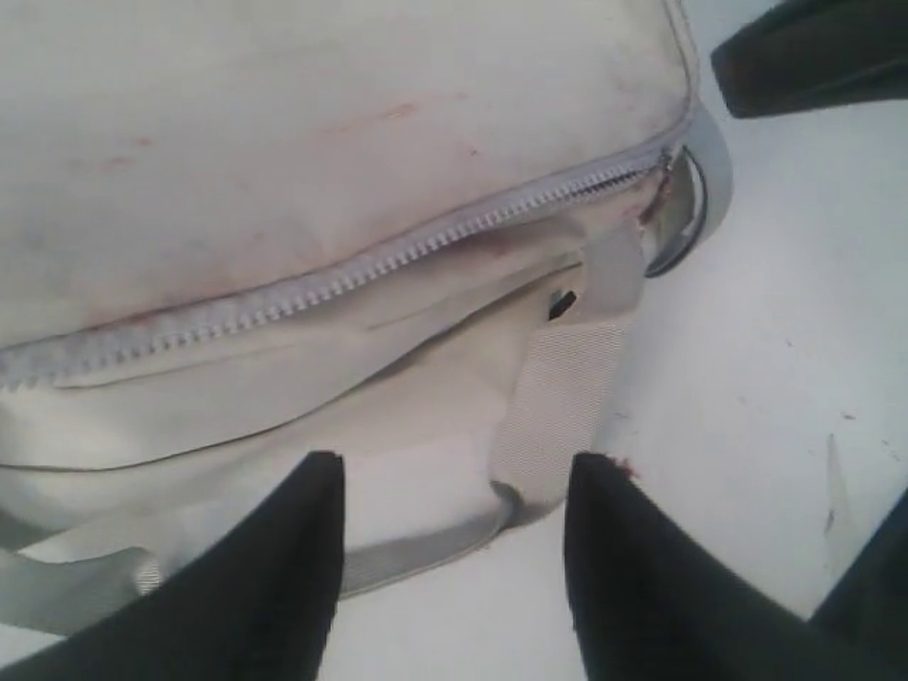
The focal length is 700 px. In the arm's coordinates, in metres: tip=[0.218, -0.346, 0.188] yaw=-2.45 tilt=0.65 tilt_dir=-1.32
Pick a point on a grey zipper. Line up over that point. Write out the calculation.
Grey zipper: at (48, 361)
Where the gripper would land: (322, 478)
Gap right in the picture: about -0.081 m
Gap up in the picture: about 0.029 m
Picture right, in the arm's axes = (cos(yaw), sin(yaw)) = (cos(-2.45), sin(-2.45)) = (-0.770, -0.638)
Picture up, in the arm's axes = (-sin(yaw), cos(yaw)) = (0.638, -0.770)
Move = gap right * picture right + gap up * picture up = -0.081 * (-0.770, -0.638) + 0.029 * (0.638, -0.770) = (0.081, 0.029) m
Goal = tip + move = (0.218, -0.346) + (0.081, 0.029) = (0.299, -0.317) m
Distance to move = sqrt(0.081^2 + 0.029^2) = 0.086 m
Already lined up (within 0.02 m)? 0.086 >= 0.02, so no
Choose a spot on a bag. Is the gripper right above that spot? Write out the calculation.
Bag: at (301, 227)
Where the gripper would land: (322, 478)
Gap right in the picture: about -0.023 m
Gap up in the picture: about 0.070 m
Picture right, in the arm's axes = (cos(yaw), sin(yaw)) = (cos(-2.45), sin(-2.45)) = (-0.770, -0.638)
Picture up, in the arm's axes = (-sin(yaw), cos(yaw)) = (0.638, -0.770)
Move = gap right * picture right + gap up * picture up = -0.023 * (-0.770, -0.638) + 0.070 * (0.638, -0.770) = (0.062, -0.039) m
Goal = tip + move = (0.218, -0.346) + (0.062, -0.039) = (0.280, -0.385) m
Distance to move = sqrt(0.062^2 + (-0.039)^2) = 0.073 m
Lined up (within 0.02 m)? 0.073 >= 0.02, so no
